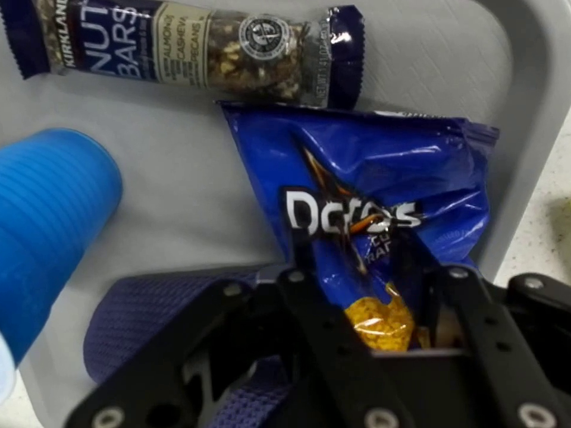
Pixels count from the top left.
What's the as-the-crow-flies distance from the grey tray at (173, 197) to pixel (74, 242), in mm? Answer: 65 millimetres
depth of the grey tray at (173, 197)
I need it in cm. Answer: 24.6 centimetres
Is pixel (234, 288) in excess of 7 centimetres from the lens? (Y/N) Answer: Y
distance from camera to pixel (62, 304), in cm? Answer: 30.6 centimetres
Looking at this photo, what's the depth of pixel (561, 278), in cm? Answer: 24.3 centimetres
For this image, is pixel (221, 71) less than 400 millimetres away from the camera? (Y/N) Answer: Y
